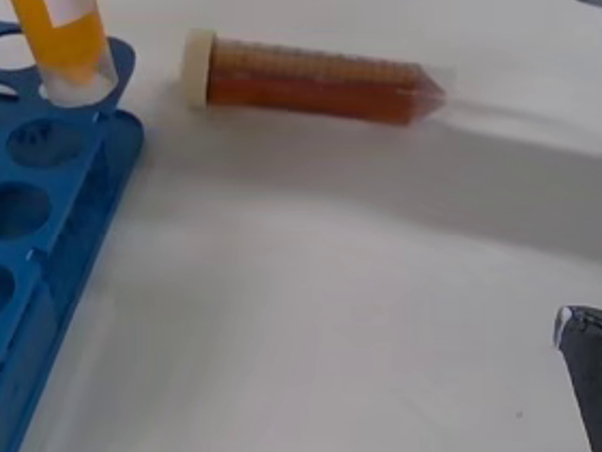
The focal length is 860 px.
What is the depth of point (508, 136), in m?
0.377
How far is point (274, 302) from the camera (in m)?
0.311
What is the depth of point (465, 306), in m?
0.309
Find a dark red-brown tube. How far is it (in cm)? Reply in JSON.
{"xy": [314, 80], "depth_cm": 36.6}
